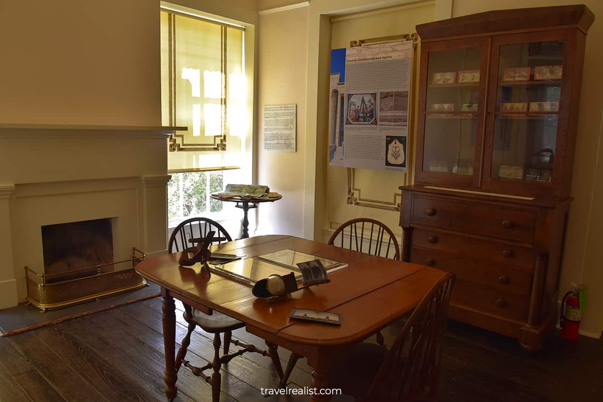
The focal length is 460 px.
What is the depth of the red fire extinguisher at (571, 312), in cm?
310.7
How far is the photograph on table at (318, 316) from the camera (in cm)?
160.6
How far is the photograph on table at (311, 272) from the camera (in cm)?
194.4
